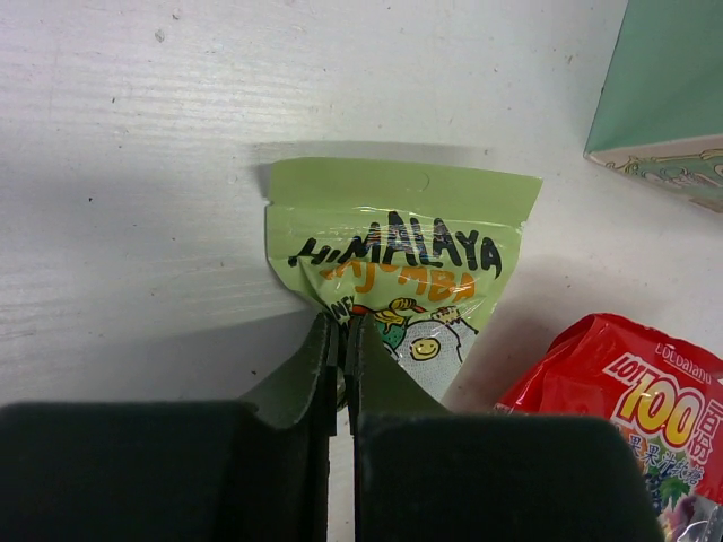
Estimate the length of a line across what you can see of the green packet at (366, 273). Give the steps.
Real size ~ 8.1 cm
Endpoints: (269, 261), (501, 290)
Apparent size = sqrt((501 - 269)**2 + (290 - 261)**2) = 234 px
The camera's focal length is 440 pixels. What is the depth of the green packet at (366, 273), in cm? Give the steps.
Distance from the camera = focal length * real size / apparent size = 440 * 8.1 / 234 = 15.2 cm
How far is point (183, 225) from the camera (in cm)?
12.5
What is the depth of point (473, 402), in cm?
20.4
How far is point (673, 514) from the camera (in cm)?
19.6
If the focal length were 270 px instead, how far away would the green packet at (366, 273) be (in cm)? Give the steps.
Distance from the camera = focal length * real size / apparent size = 270 * 8.1 / 234 = 9.3 cm
